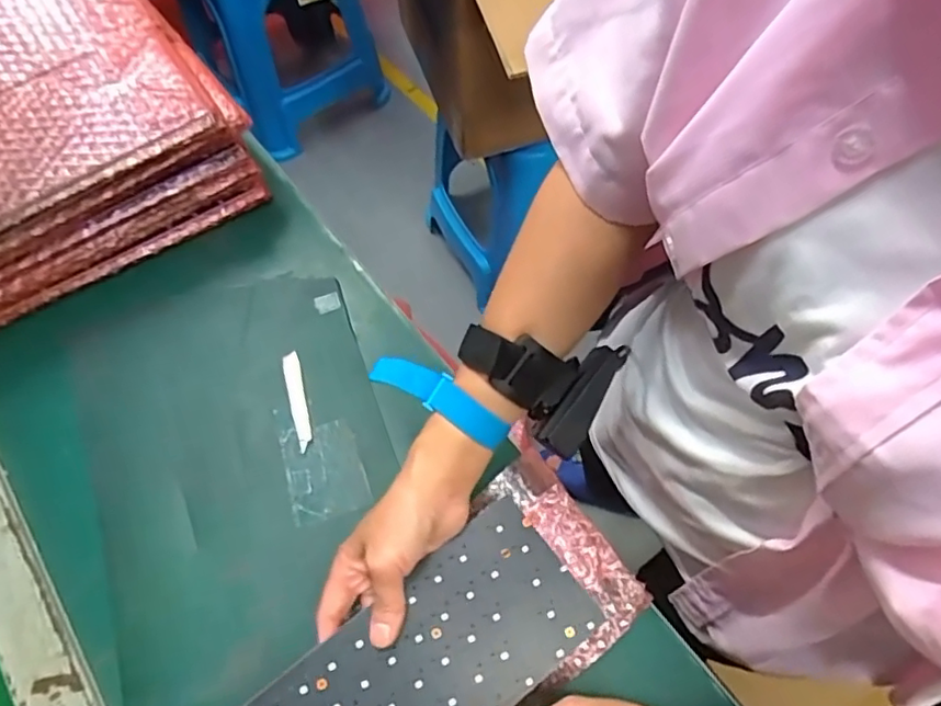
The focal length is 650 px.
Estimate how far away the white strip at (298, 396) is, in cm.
48.1
